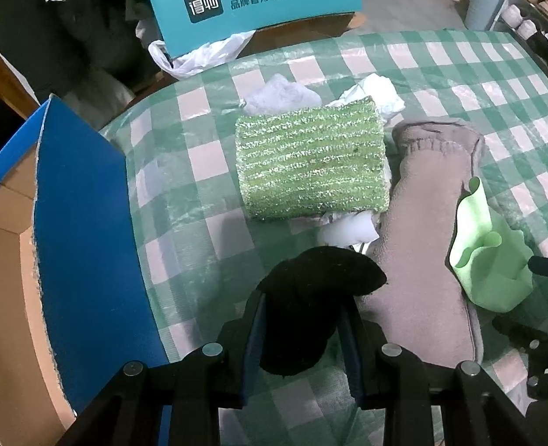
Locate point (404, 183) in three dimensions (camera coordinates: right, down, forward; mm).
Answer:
(85, -26, 159)

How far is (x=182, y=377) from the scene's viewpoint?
6.5 centimetres

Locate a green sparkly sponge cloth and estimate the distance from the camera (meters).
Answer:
[311, 164], 0.172 meters

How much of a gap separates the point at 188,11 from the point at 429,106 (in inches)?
14.08

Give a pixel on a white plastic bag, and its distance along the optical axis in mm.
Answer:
(196, 56), 350 mm

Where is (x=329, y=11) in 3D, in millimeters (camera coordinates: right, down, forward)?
(86, -369, 351)

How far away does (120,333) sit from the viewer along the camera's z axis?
0.465ft

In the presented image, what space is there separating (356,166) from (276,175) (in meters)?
0.06

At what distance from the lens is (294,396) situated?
165 millimetres

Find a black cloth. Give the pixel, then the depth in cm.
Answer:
(314, 306), 10.2 cm

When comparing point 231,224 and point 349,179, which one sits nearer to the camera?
point 349,179

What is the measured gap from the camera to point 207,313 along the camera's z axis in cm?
18.6

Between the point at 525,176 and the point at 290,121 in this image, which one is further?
the point at 525,176

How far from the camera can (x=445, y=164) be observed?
0.15 meters

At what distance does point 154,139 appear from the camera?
0.23 metres

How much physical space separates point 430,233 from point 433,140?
72mm

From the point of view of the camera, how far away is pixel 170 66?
0.36 m

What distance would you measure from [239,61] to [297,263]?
0.776 feet

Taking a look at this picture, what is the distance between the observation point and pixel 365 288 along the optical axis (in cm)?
10.1

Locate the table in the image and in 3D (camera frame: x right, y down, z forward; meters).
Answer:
[497,118], at (0.267, -0.131, 0.222)

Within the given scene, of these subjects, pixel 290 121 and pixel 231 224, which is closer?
pixel 290 121
